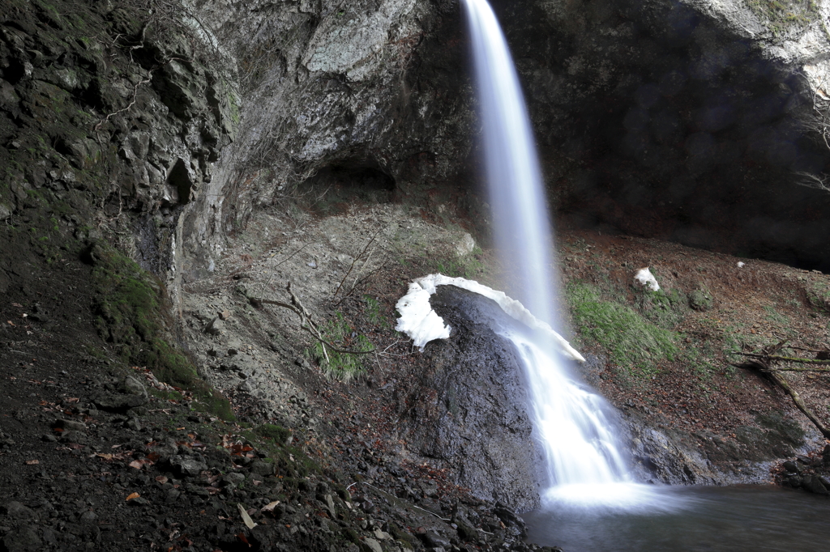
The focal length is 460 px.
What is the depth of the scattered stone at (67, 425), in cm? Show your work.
Opposite edges: (54, 423), (86, 427)
Physical size: about 17.1 cm
Size in pixels = sqrt((86 - 54)^2 + (427 - 423)^2) = 32 px
Distance from the camera = focal length * physical size / size in pixels = 460 * 17.1 / 32 = 245.8 cm
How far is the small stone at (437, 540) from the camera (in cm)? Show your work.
Opposite edges: (424, 533), (449, 549)
Physical size: about 25.1 cm
Size in pixels = sqrt((449 - 424)^2 + (549 - 533)^2) = 30 px
Distance from the camera = focal length * physical size / size in pixels = 460 * 25.1 / 30 = 384.9 cm
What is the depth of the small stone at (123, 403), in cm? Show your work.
Opposite edges: (93, 402), (146, 402)
Physical size: about 33.5 cm
Size in pixels = 146 - 93 = 53 px
Distance from the camera = focal length * physical size / size in pixels = 460 * 33.5 / 53 = 290.8 cm
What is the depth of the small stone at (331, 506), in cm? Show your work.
Opposite edges: (327, 493), (335, 519)
Physical size: about 16.9 cm
Size in pixels = sqrt((335 - 327)^2 + (519 - 493)^2) = 27 px
Distance from the camera = focal length * physical size / size in pixels = 460 * 16.9 / 27 = 287.9 cm
